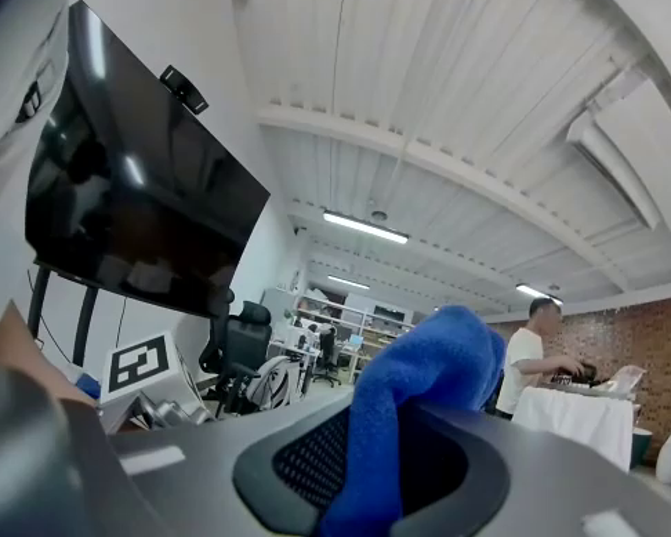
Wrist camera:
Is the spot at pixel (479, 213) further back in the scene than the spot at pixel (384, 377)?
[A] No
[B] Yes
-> B
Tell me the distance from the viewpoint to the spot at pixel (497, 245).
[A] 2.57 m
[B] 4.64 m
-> A
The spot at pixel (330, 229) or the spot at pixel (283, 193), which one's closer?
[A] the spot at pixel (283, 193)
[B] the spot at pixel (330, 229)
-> A
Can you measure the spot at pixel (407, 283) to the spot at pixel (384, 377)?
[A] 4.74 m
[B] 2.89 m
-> A
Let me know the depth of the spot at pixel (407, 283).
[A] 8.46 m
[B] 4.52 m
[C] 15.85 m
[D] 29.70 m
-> B
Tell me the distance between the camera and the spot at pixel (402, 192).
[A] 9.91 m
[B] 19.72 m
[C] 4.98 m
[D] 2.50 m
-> D
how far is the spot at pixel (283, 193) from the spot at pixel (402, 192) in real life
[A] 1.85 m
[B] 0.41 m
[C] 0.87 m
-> A
